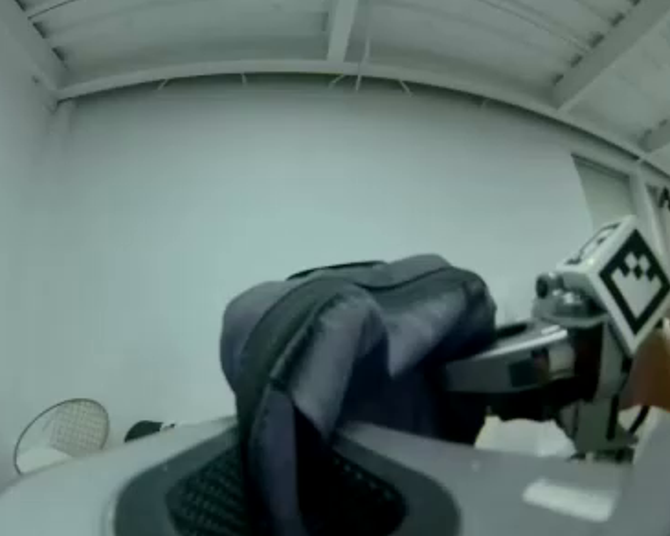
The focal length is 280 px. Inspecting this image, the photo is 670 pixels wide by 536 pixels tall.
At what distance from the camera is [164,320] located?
4.263 feet

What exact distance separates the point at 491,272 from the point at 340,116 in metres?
1.46

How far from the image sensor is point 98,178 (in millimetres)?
1355

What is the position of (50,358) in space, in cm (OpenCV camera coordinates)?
(-165.3, 55.3, 104.5)

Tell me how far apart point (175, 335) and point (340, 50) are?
6.797 feet

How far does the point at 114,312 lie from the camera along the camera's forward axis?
48.33 inches

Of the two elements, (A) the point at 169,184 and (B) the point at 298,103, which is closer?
(A) the point at 169,184

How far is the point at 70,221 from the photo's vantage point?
125.0cm

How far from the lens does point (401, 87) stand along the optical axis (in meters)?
2.05

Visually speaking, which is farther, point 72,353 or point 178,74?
point 178,74

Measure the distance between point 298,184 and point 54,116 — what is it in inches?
80.28

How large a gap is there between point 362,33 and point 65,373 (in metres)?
2.96

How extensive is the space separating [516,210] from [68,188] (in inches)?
127.36

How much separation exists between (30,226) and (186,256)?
1228mm

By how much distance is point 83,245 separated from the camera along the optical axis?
124.8 centimetres

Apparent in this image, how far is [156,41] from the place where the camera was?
1.36m

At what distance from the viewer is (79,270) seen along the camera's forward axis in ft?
3.98

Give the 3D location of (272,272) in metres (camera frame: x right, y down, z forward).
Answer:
(-0.342, 0.025, 1.510)

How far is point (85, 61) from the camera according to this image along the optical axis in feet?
4.16

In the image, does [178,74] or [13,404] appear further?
[178,74]

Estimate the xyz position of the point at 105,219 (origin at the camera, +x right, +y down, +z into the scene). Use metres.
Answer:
(-1.389, -0.325, 1.320)
